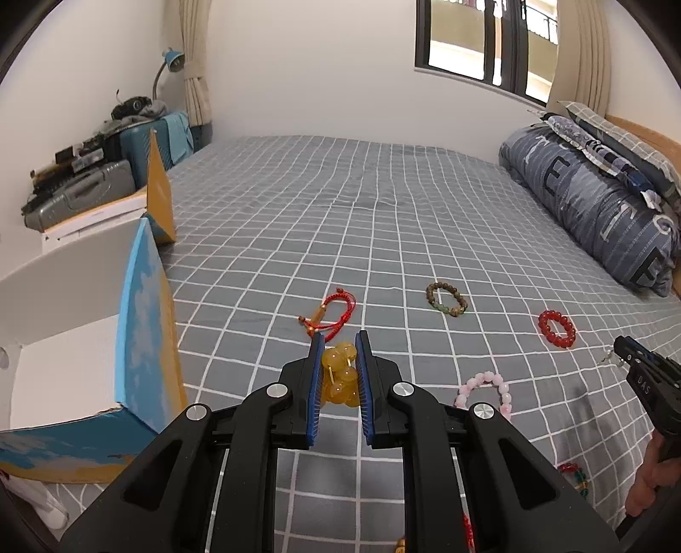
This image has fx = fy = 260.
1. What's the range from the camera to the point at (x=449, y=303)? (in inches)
12.7 inches
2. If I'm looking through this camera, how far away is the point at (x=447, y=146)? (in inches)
39.7 inches
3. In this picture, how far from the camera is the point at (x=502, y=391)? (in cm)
21.0 centimeters
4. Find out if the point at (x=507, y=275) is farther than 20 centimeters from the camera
yes
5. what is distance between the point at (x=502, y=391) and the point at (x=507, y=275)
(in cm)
25.0 centimeters
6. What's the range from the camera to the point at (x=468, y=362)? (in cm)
24.5 centimeters
